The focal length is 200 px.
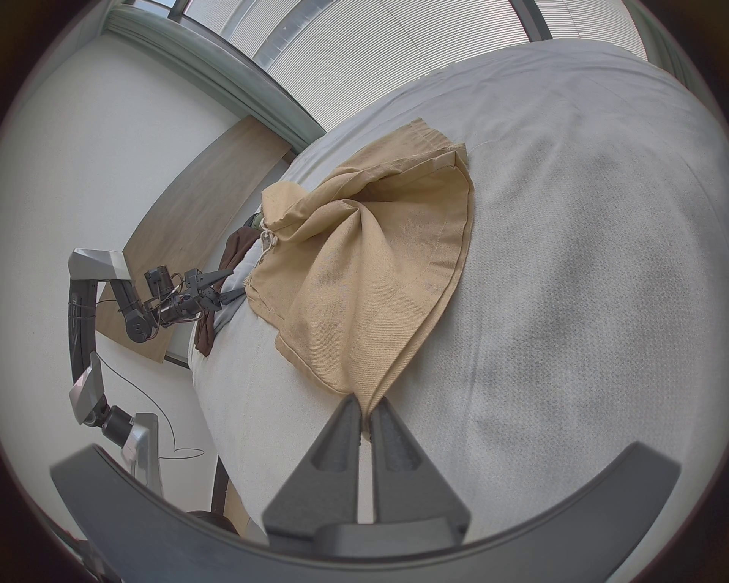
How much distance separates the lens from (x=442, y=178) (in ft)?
0.470

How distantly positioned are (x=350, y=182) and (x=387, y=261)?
0.339 feet

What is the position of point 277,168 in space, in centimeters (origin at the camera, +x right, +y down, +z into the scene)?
(-55.2, -79.6, 107.2)

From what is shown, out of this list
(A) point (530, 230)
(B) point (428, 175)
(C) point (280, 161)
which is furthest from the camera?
(C) point (280, 161)

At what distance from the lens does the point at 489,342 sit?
96mm

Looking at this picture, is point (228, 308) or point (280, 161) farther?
point (280, 161)

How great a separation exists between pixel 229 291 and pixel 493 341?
0.511 metres

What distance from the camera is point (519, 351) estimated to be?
8.3 centimetres

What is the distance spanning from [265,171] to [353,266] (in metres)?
1.272

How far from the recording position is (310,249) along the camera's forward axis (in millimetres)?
270

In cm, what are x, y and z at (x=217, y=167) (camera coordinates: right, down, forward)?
(-80.5, -68.5, 80.8)

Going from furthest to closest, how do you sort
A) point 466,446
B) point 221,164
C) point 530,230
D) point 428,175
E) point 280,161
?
point 280,161, point 221,164, point 428,175, point 530,230, point 466,446

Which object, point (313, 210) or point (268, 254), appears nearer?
point (313, 210)

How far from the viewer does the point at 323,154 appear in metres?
0.559

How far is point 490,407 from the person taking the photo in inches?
3.17

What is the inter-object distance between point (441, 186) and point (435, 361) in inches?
5.45

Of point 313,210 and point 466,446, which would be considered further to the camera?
point 313,210

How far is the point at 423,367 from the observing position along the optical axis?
114 mm

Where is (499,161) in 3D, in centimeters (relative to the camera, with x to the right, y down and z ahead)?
(12.4, -12.0, 13.6)

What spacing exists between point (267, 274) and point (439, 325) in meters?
0.321

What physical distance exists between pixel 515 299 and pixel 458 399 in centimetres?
6.5

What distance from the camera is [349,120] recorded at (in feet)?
2.600

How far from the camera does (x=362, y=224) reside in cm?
16.7
